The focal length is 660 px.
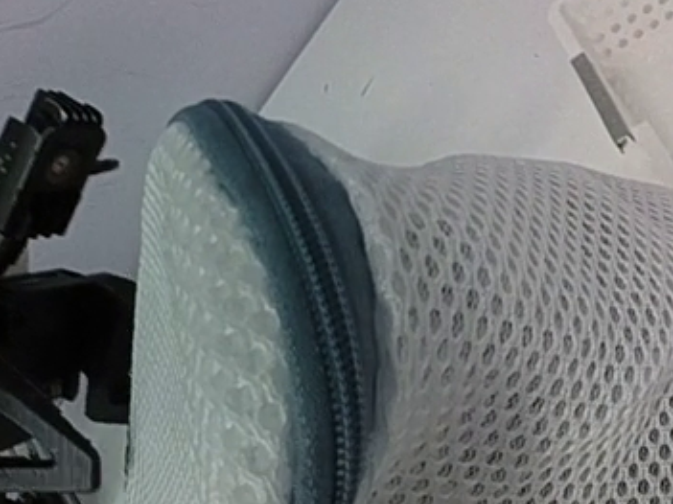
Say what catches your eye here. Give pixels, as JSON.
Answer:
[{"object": "dark zip band", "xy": [321, 313]}]

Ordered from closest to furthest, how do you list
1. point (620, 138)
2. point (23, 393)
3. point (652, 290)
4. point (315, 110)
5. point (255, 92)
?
point (652, 290) < point (23, 393) < point (620, 138) < point (315, 110) < point (255, 92)

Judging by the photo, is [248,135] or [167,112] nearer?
[248,135]

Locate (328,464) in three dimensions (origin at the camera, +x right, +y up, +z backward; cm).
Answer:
(-0.1, -2.6, -7.7)

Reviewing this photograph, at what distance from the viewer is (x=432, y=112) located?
1.914 ft

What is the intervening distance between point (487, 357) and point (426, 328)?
0.016 m

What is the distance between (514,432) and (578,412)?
15 millimetres

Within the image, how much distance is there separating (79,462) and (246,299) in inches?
5.16

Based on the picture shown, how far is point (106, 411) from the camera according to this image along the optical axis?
0.275m

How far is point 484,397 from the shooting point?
10.9 cm

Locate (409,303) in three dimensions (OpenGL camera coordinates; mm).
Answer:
(11, -8, -100)

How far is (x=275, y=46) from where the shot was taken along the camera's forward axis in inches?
30.33

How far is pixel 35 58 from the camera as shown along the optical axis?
0.601 m

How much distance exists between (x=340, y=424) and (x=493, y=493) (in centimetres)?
4.8

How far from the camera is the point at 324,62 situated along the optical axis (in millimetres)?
743

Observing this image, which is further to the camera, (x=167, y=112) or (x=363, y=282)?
(x=167, y=112)

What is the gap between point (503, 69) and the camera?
557 millimetres

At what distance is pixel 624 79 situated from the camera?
0.464 metres
